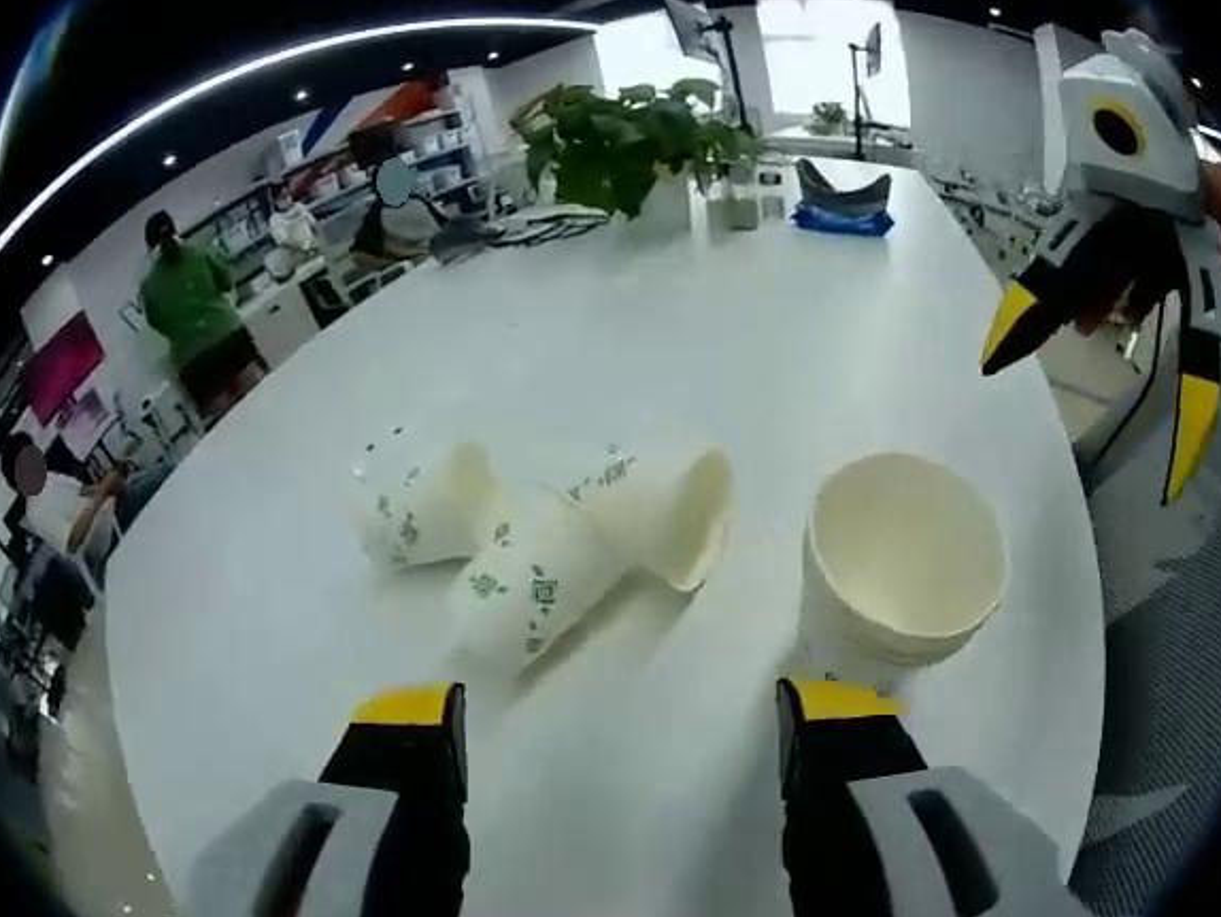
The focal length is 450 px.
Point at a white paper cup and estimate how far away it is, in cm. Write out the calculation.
Position in the image: (658, 503)
Edge pixels: (622, 553), (686, 448)
Size in the image = √((686 - 622)² + (553 - 448)²) = 123 px
True size ≈ 6.0 cm
Distance from the camera = focal length × true size / size in the image = 450 × 6.0 / 123 = 22.0 cm
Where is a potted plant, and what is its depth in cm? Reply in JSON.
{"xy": [607, 147], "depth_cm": 54.9}
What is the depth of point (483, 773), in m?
0.184
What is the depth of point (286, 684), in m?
0.232
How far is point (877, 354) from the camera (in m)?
0.355
